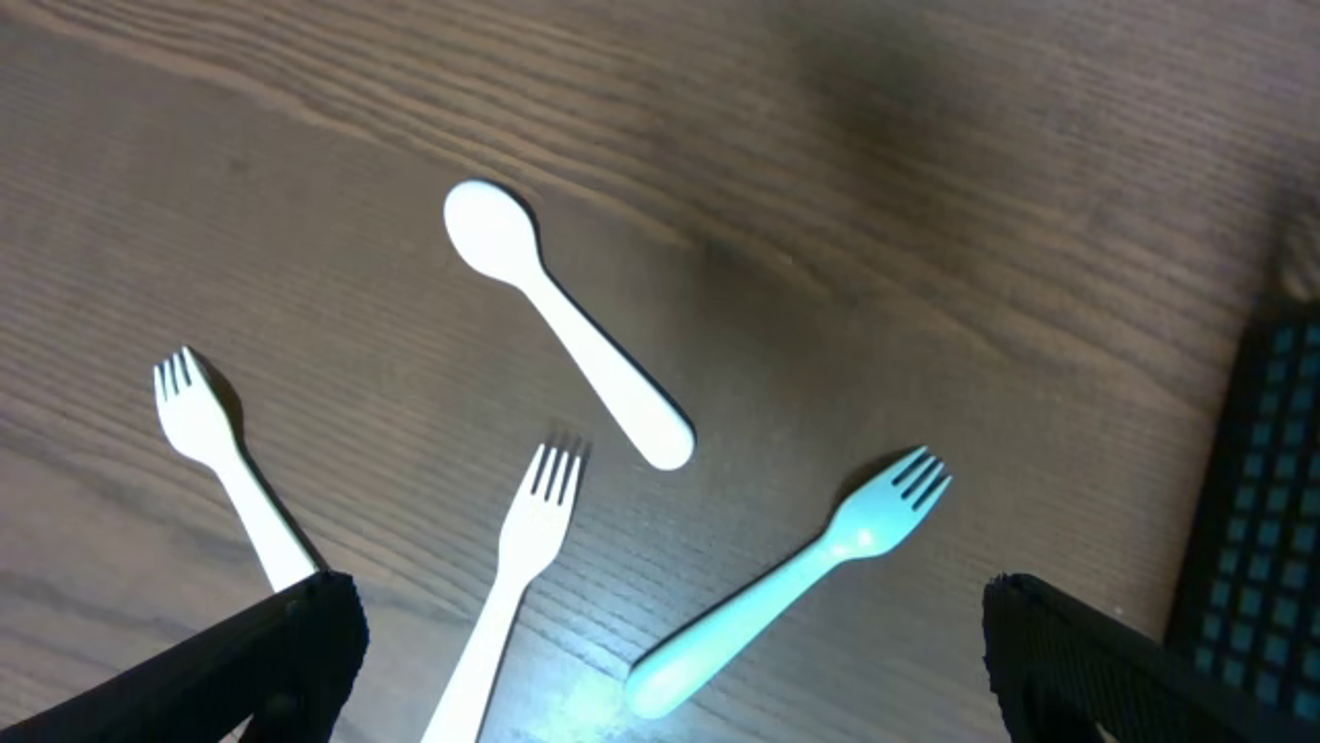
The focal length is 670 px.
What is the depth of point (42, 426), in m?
0.305
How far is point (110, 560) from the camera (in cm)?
29.5
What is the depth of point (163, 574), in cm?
29.3
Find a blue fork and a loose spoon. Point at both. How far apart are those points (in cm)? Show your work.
Blue fork: at (795, 589), depth: about 26.9 cm
Loose spoon: at (611, 376), depth: about 28.6 cm
Difference in the image plane: about 11.4 cm
Depth difference = 28.6 - 26.9 = 1.7 cm
Straight-line distance = sqrt(difference in the image plane^2 + depth difference^2) = sqrt(11.4^2 + 1.7^2) = 11.5 cm
